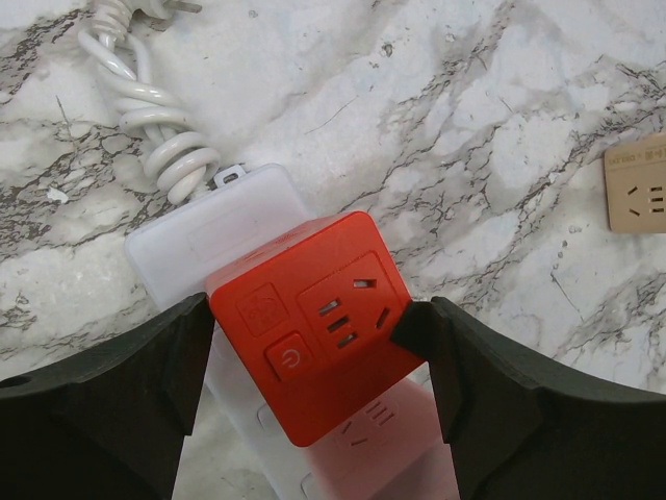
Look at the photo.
viewer distance to point (x=602, y=118):
274 millimetres
viewer distance to point (x=67, y=133):
187 millimetres
viewer distance to point (x=155, y=463):
103 millimetres
viewer distance to point (x=365, y=35):
225 millimetres
viewer distance to point (x=98, y=83):
189 millimetres
viewer distance to point (x=409, y=405):
162 millimetres
3D distance between point (x=409, y=405) and point (x=582, y=261):
185 millimetres
